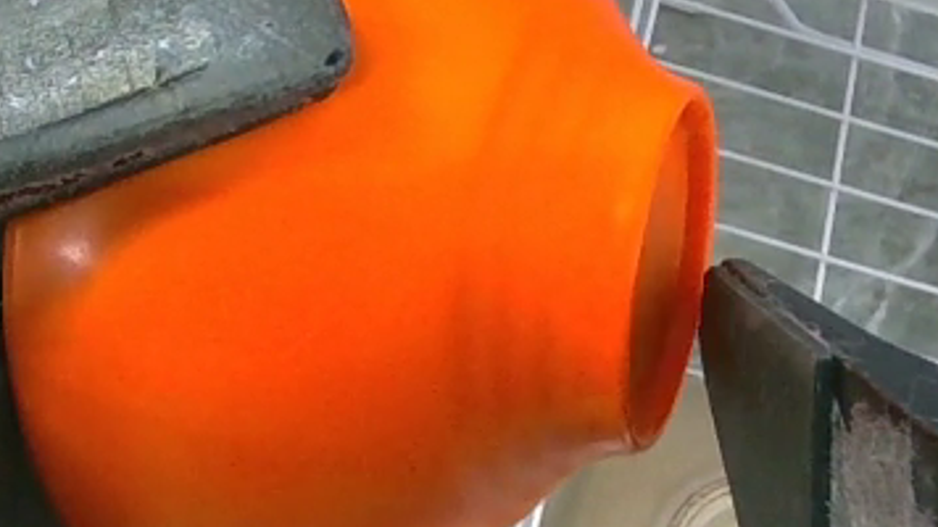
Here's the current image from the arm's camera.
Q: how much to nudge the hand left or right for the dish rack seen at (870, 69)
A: 17.4 centimetres to the right
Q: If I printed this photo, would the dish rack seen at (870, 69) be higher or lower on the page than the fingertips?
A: higher
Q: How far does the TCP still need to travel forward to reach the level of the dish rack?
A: 22.0 centimetres
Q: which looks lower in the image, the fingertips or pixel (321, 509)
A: pixel (321, 509)
